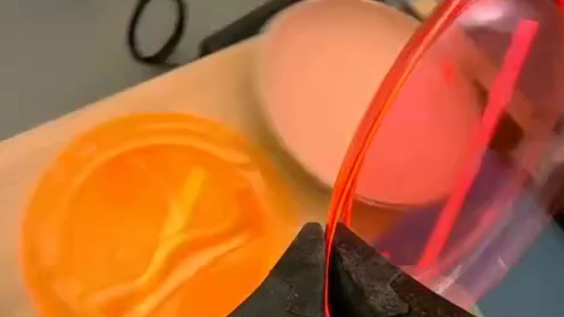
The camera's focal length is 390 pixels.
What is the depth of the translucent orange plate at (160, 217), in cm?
22.2
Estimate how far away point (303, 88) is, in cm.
30.0
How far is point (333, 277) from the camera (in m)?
0.088
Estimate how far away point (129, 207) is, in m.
0.226
